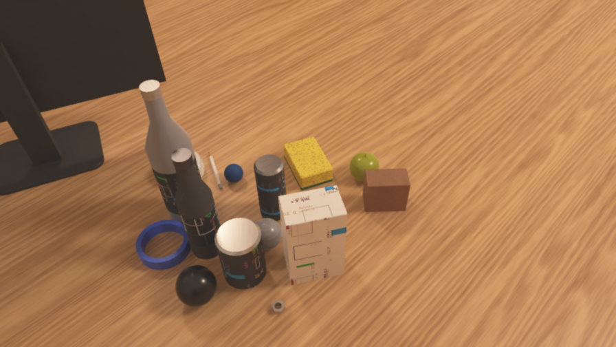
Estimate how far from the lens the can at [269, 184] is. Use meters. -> 0.826
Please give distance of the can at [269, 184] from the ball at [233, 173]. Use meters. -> 0.151
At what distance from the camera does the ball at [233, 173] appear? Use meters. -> 0.950
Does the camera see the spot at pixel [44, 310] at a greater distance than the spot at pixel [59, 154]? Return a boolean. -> False
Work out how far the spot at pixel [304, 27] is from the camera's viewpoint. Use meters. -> 1.415
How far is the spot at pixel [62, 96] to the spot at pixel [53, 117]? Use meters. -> 0.217
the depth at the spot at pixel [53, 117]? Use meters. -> 1.143
